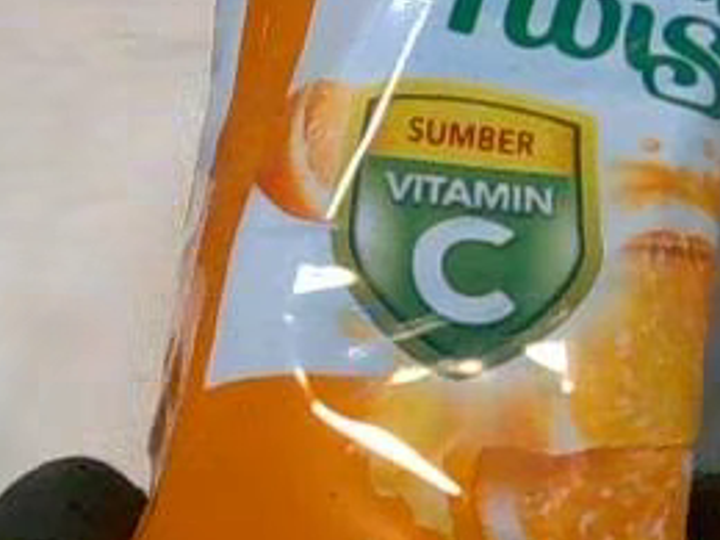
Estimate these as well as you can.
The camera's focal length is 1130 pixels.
[request] depth from camera for the spot at pixel (527,48)
[reply] 3.3 inches
[request] Estimate how far from the lens the spot at pixel (580,519) is.
[reply] 2.8 inches
[request] Depth of the spot at pixel (258,34) from the viewer?
[reply] 3.6 inches
[request] What's the range from the camera to the spot at pixel (599,452)?
[reply] 2.9 inches
[request] The spot at pixel (402,203) and the spot at pixel (250,62): distance?
[reply] 0.8 inches
[request] Taking depth into account, what's the distance between the spot at pixel (599,452) and the spot at pixel (258,34)?
[reply] 1.7 inches
